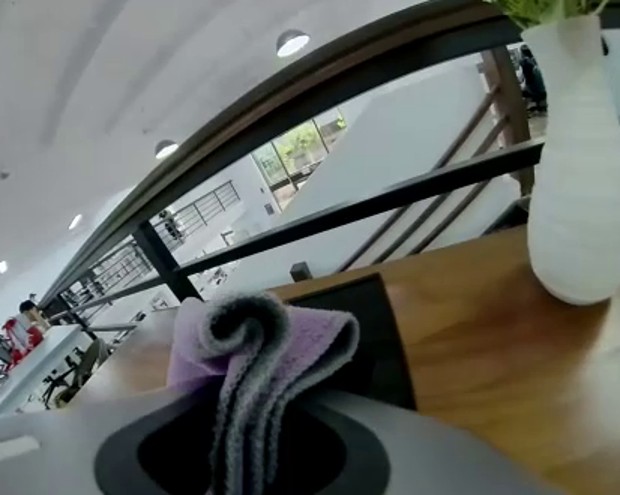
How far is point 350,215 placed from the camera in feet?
1.419

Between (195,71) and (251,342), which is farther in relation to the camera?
(195,71)

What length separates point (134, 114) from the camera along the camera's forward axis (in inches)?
144.87

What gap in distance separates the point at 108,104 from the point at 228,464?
5.627 metres

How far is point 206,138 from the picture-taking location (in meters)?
0.370

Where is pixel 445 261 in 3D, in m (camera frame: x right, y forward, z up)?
(0.187, 0.308, -0.017)

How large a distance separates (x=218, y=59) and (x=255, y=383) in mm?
5476

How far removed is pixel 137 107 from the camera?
3566 mm

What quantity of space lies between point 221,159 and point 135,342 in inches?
18.47

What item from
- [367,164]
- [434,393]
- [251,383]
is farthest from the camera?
[367,164]

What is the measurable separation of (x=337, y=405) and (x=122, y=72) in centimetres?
518.3

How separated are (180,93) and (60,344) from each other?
5307mm

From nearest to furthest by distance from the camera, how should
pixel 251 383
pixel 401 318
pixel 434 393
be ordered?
1. pixel 251 383
2. pixel 434 393
3. pixel 401 318

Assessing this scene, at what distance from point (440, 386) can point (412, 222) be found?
5.855ft

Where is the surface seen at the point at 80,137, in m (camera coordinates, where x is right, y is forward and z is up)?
(-4.565, 3.008, 2.535)

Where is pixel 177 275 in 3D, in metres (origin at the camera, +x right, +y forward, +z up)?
(-0.365, 0.558, -0.074)

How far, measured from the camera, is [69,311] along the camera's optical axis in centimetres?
117.2

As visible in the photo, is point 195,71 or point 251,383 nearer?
point 251,383

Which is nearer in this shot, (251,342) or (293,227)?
(251,342)

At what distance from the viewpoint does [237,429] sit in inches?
2.65

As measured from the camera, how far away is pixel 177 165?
399mm

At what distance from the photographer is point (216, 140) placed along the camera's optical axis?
14.48 inches

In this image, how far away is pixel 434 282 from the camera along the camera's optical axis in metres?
0.283
